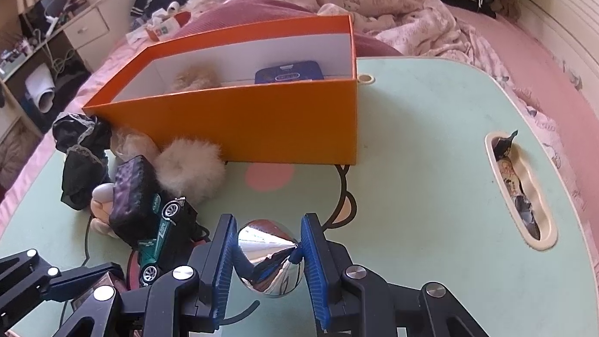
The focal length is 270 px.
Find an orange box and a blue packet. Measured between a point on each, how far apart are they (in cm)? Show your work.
Orange box: at (251, 114), depth ≈ 16.4 cm
Blue packet: at (289, 73), depth ≈ 24.2 cm
Difference across the image ≈ 5.9 cm
Depth difference = 24.2 - 16.4 = 7.8 cm
Total distance = √(difference across the image² + depth difference²) = √(5.9² + 7.8²) = 9.8 cm
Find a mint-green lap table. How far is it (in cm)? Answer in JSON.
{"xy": [420, 162], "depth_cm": 16.5}
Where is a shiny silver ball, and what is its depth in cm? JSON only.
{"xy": [268, 262], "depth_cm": 10.2}
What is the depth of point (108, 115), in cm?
19.9
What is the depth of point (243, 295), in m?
0.129
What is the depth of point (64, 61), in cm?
140.2
